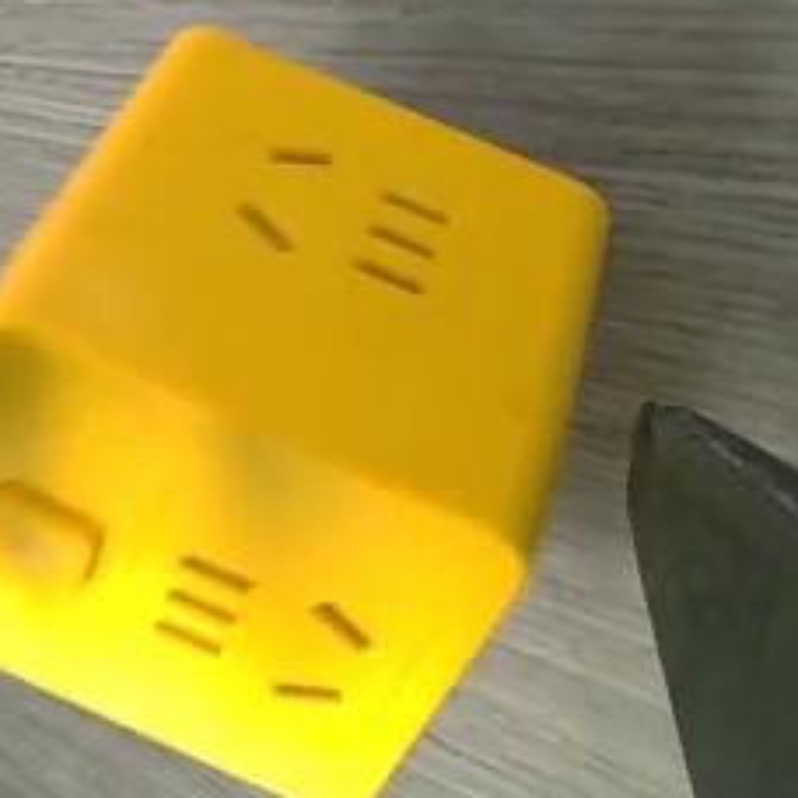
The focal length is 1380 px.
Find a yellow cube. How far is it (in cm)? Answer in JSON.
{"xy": [267, 369], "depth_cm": 12.4}
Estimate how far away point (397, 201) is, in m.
0.141
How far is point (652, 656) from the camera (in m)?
0.184
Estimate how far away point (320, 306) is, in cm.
13.0
